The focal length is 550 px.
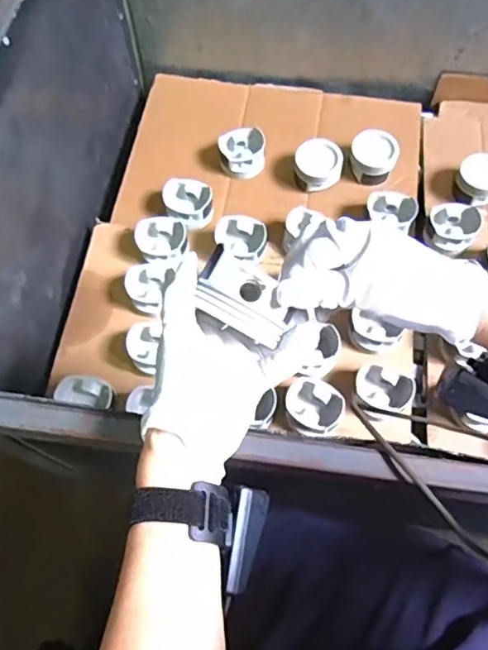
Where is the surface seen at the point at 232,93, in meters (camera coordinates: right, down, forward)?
(-0.022, -0.419, 0.985)

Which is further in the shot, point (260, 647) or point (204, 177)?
point (204, 177)

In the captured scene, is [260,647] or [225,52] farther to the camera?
[225,52]

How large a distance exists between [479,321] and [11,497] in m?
1.02

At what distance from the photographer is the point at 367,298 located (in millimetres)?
376

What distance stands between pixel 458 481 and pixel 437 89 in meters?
0.80

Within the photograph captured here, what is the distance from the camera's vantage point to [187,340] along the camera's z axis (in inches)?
15.23

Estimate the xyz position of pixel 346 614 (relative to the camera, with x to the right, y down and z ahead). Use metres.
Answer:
(0.083, 0.234, 0.443)

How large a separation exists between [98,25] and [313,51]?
35.8 centimetres

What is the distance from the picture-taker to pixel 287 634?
449 mm

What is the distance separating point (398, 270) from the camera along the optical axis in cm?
38.5

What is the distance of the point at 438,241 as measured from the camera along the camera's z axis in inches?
32.80

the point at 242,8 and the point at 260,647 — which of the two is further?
the point at 242,8

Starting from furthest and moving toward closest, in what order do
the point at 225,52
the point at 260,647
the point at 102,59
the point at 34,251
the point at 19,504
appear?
the point at 19,504
the point at 225,52
the point at 102,59
the point at 34,251
the point at 260,647

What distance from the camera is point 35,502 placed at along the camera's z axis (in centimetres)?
110.7

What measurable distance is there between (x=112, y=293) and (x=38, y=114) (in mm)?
268

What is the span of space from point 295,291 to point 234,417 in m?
0.10

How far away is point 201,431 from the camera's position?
372 mm

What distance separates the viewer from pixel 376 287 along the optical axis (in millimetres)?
379

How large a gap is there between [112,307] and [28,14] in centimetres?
38.8

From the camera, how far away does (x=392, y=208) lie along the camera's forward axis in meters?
0.85

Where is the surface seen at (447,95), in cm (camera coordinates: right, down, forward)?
(35.8, -40.5, 96.3)

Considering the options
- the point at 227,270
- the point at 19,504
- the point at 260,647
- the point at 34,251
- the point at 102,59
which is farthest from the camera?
the point at 19,504
